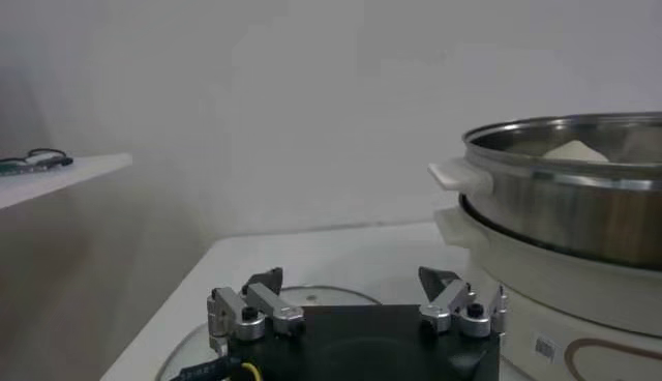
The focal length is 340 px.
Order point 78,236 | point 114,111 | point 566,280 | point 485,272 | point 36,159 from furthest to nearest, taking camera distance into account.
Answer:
point 78,236
point 114,111
point 36,159
point 485,272
point 566,280

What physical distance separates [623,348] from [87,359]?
105.7cm

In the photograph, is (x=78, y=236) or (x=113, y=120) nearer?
(x=113, y=120)

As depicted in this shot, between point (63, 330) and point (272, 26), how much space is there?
850 mm

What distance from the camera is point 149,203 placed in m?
0.709

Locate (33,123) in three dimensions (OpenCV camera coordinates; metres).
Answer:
(-0.586, -0.136, 0.655)

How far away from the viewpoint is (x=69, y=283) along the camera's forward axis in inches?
30.23

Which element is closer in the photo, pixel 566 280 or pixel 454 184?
pixel 566 280

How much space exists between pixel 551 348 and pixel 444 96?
476 mm

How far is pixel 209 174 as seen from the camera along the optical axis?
2.258 ft

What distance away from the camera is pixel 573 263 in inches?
9.85

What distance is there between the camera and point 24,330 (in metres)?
0.804

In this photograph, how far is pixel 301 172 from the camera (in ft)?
2.255

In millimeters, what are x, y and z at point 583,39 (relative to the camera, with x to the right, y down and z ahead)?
(449, -276, 604)

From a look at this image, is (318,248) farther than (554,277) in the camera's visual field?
Yes

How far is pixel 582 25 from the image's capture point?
59.7 centimetres

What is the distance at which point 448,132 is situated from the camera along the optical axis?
0.660 meters

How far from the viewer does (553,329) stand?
0.276m

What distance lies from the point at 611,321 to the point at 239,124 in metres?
0.607

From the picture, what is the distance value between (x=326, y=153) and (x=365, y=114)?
107 millimetres

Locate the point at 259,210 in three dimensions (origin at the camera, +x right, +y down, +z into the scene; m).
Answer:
(-0.158, 0.036, 0.714)

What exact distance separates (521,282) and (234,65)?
570mm

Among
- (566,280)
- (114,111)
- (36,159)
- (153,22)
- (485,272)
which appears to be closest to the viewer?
(566,280)
